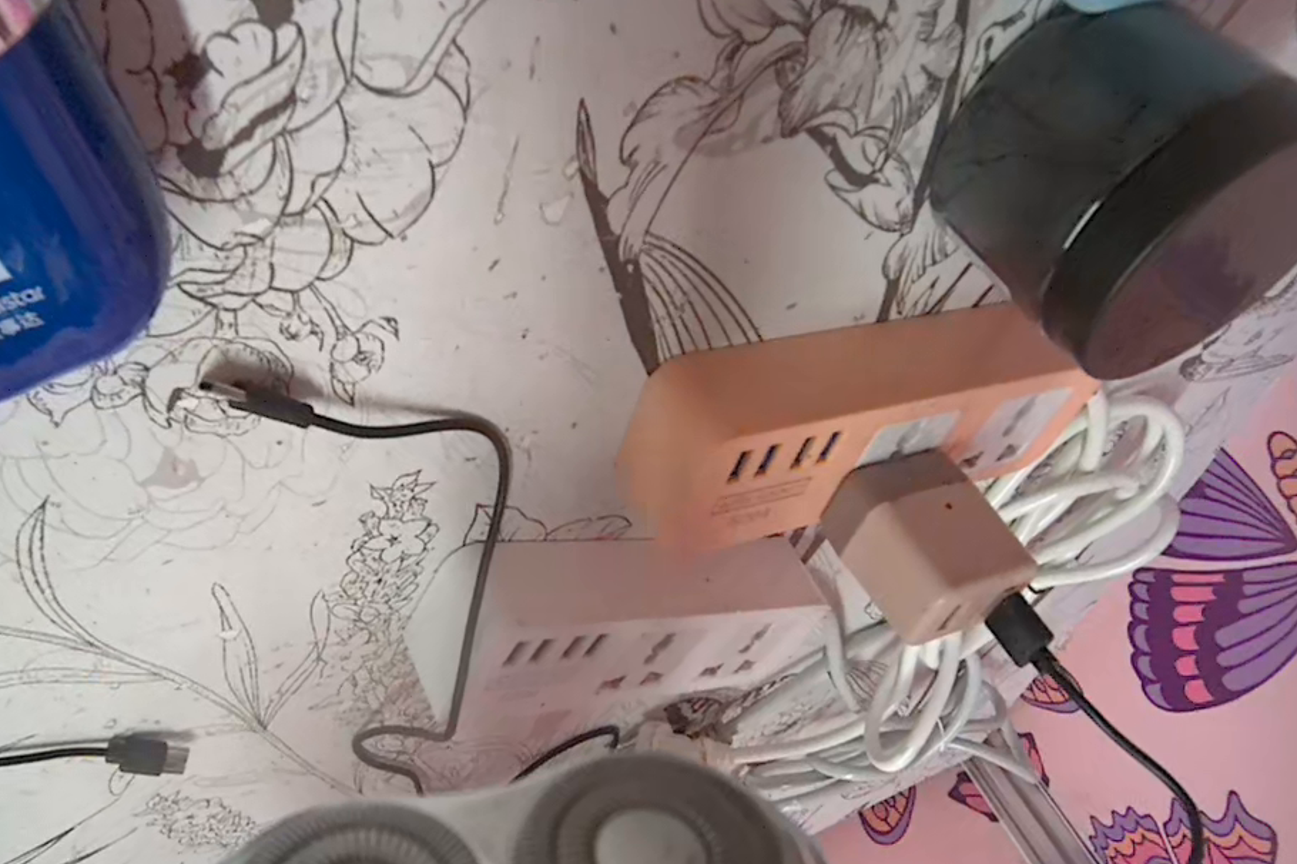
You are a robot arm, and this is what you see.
[request] How wide is the adapter where the fingers would close on it? Tell me briefly.
[reply] Just about 0.045 m.
[request] Need depth of the peach power strip from the camera. Tell me briefly.
[reply] Estimated at 0.269 m.
